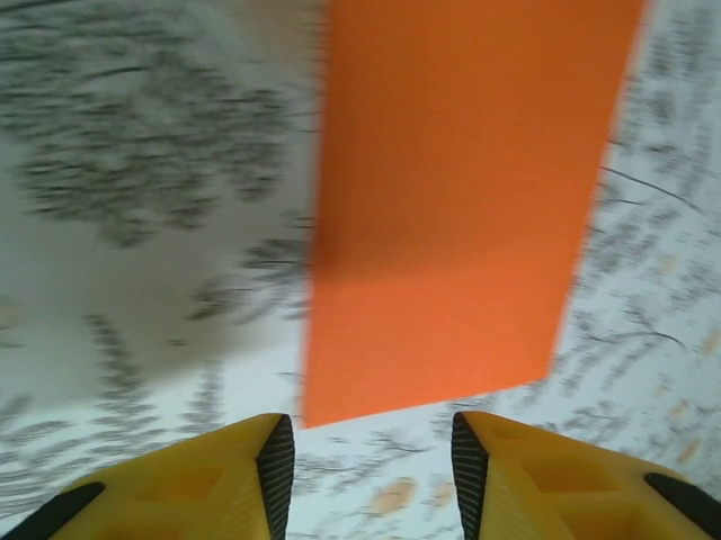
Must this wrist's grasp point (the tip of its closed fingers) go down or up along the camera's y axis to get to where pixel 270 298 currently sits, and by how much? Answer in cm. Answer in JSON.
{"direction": "up", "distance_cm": 2.8}

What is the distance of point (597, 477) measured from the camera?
0.064m

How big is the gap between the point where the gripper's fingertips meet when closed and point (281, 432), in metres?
0.021

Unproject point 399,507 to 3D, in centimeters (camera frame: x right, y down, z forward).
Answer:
(1.3, 9.1, 16.6)

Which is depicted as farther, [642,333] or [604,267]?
[642,333]

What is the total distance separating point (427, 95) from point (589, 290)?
10.7cm

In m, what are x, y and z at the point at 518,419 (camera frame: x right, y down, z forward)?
(0.064, 0.061, 0.180)

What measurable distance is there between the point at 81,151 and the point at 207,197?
2.3 cm

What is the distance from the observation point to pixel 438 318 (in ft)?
0.429

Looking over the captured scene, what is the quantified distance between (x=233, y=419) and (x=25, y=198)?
0.070 m

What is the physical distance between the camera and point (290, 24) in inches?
3.32

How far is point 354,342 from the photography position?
0.121m

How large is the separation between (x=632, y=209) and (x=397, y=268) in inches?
3.92

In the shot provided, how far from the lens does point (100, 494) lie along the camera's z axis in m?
0.061

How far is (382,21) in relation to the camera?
0.300 feet

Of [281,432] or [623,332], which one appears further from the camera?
[623,332]

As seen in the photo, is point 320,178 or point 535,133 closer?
point 320,178

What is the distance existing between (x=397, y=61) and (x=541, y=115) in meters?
0.047

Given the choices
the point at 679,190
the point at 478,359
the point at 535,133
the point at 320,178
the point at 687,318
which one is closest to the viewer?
the point at 320,178

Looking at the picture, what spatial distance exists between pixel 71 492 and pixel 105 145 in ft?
0.187

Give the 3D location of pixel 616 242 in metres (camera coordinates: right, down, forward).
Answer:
(0.093, -0.010, 0.161)

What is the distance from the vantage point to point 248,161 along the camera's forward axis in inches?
3.58

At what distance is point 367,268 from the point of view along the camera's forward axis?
11.4 cm

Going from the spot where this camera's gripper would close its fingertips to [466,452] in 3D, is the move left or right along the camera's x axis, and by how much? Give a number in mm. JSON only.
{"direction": "right", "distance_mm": 17}

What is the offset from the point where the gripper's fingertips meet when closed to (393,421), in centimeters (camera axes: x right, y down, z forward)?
(0.8, 1.5, 5.1)

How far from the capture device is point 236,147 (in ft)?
0.292

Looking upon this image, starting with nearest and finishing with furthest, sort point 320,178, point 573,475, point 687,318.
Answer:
point 573,475
point 320,178
point 687,318
